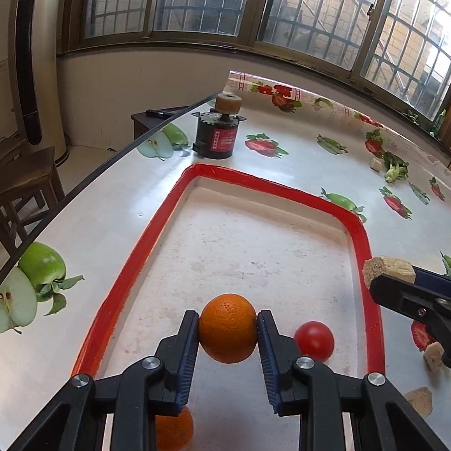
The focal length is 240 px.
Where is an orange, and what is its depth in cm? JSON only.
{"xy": [227, 326], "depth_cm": 10.9}
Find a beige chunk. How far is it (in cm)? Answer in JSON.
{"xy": [395, 268], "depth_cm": 12.7}
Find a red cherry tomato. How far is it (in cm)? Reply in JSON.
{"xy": [313, 338], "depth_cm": 15.3}
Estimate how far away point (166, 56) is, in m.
1.005
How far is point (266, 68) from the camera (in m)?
0.971
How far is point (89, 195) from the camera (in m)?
0.209
